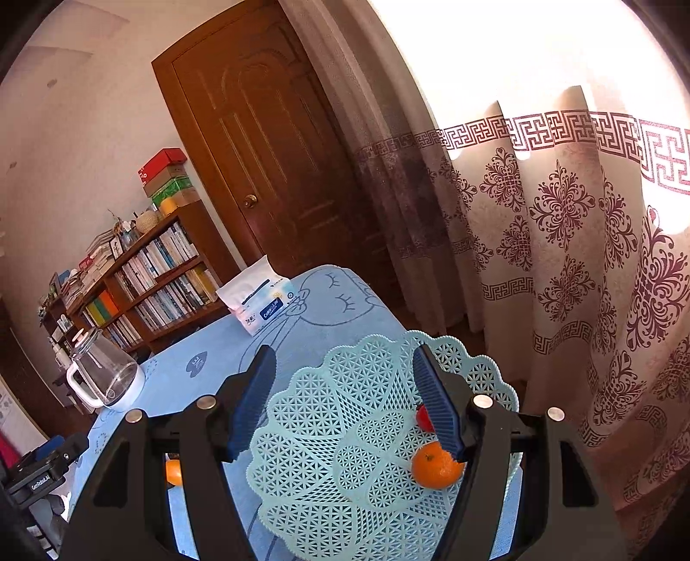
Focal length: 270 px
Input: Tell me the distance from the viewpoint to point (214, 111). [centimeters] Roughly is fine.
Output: 107 centimeters
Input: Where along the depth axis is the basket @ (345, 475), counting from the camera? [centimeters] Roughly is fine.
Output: 19 centimeters
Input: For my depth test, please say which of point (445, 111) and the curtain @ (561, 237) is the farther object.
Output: Point (445, 111)
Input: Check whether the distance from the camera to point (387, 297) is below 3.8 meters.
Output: Yes
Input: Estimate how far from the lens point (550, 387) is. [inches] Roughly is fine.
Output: 18 inches
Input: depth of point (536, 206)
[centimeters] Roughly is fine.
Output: 30 centimeters
